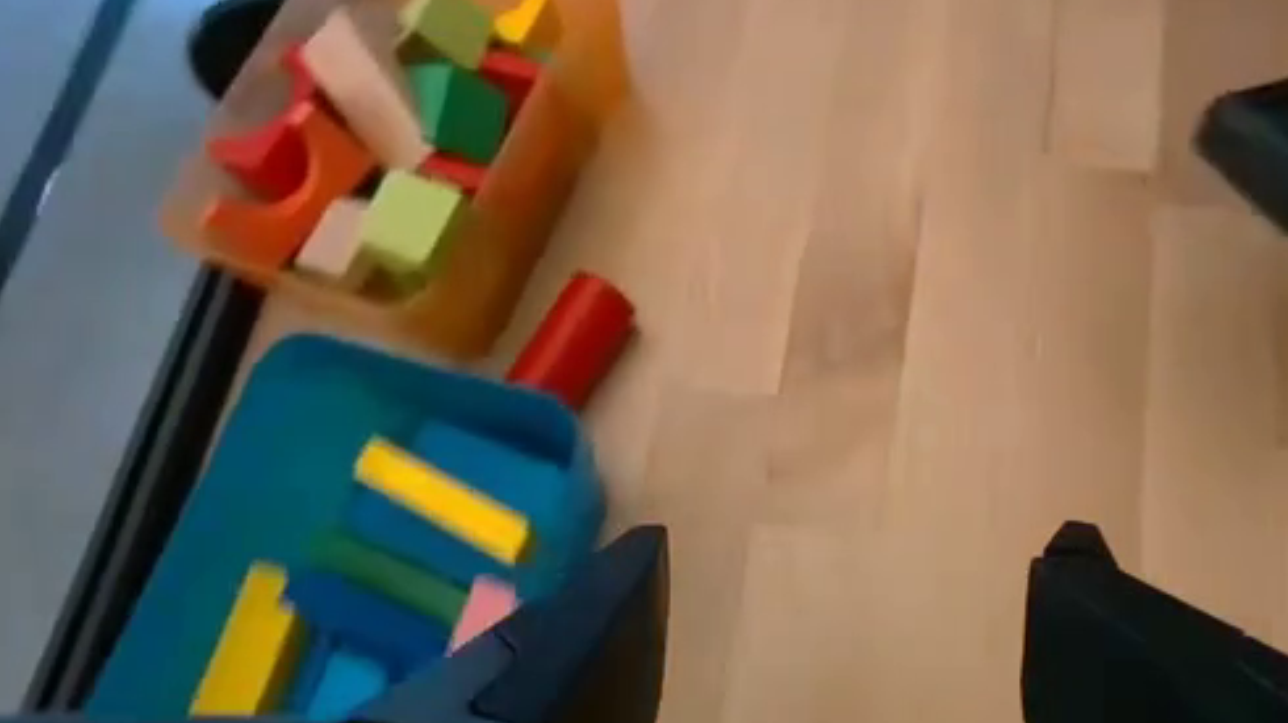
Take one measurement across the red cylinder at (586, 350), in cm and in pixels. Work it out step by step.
True size ~ 3.2 cm
Edge pixels: (543, 322), (611, 367)
Apparent size = sqrt((611 - 543)**2 + (367 - 322)**2) = 82 px
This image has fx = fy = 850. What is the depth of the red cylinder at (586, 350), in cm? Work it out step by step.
Depth = focal length * true size / apparent size = 850 * 3.2 / 82 = 33.2 cm
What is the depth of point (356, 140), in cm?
32.7
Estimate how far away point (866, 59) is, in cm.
38.5
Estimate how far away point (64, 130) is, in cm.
157.3
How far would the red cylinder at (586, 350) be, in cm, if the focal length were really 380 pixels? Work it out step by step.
Depth = focal length * true size / apparent size = 380 * 3.2 / 82 = 14.8 cm
